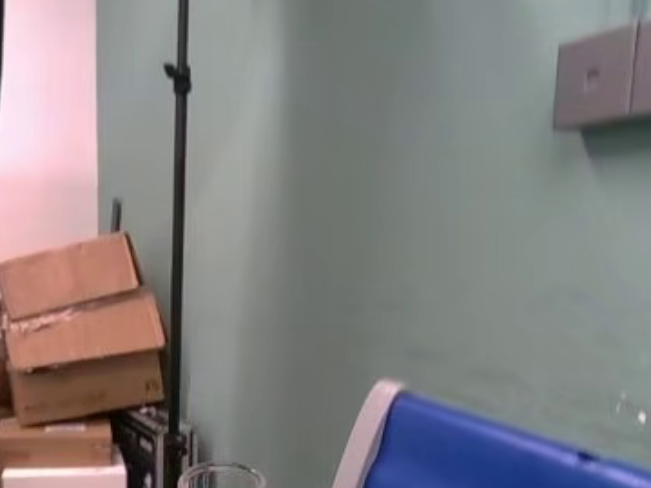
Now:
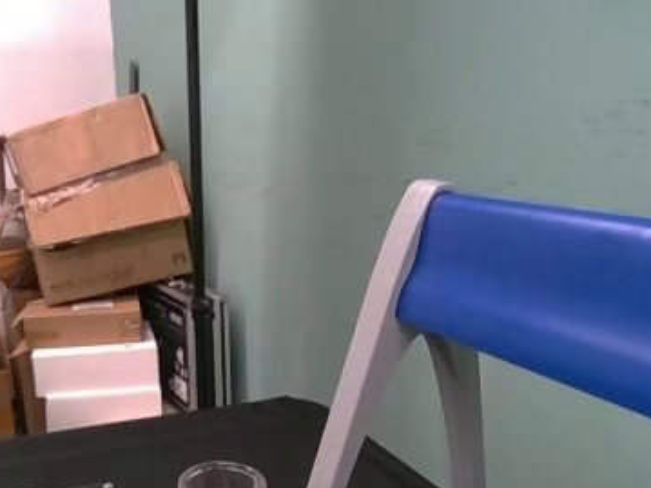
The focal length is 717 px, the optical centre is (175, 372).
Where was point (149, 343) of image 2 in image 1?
[119, 468]
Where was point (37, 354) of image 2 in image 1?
[7, 474]
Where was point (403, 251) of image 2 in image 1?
[369, 442]
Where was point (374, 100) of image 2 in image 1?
[340, 262]
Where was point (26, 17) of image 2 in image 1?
[18, 152]
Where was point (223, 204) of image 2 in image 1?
[197, 338]
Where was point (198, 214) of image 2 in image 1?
[175, 353]
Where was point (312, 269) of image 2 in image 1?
[280, 408]
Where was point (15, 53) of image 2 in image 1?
[5, 183]
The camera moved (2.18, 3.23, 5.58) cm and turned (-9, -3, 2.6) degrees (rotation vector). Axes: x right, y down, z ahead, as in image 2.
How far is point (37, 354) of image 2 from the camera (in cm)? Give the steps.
Match in image 1: (7, 474)
Lens distortion: small
Corrected for the turn = (7, 474) rotated by (9, 3, -2.6) degrees = (50, 367)
Disparity in x = 50 - 37 = 13 px
Pixels from centre = 50 - 175 = -125 px
Depth = (focal length × move right - pixels from centre × move ahead) / disparity = (717 × 2.18 - (-125) × 5.58) / 13 = (1563.06 - (-697.5)) / 13 = 2260.56 / 13 = 173.9 cm
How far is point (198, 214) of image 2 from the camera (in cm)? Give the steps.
Match in image 1: (175, 353)
Lens distortion: small
Corrected for the turn = (175, 353) rotated by (9, 3, -2.6) degrees = (209, 238)
Disparity in y = 238 - 214 = 24 px
Pixels from centre = 238 - 372 = -134 px
Depth = (focal length × move down - pixels from centre × move ahead) / disparity = (717 × 3.23 - (-134) × 5.58) / 24 = (2315.91 - (-747.72)) / 24 = 3063.63 / 24 = 127.7 cm
